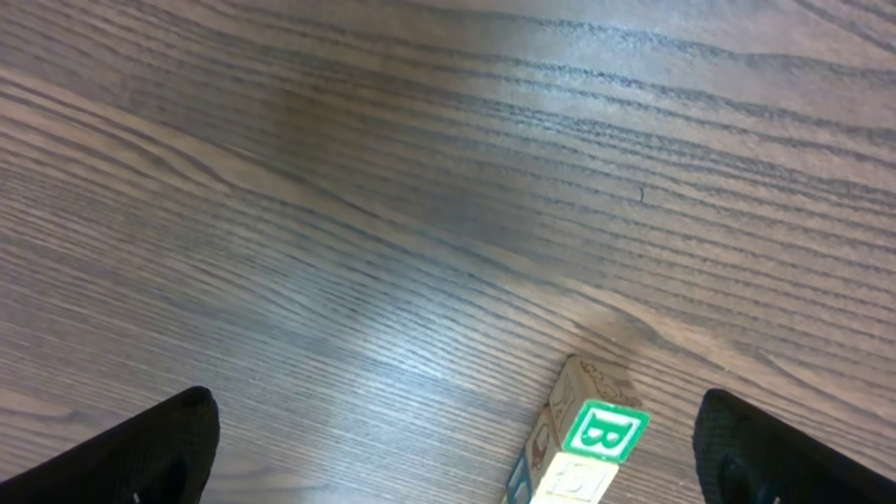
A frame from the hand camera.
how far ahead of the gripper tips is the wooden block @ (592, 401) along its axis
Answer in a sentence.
Moving straight along its axis, the tool tip reaches the level of the wooden block @ (592, 401) after 6.9 cm.
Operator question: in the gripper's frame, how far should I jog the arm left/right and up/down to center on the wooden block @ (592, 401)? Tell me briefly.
Move the gripper 5.9 cm right and 6.3 cm down.
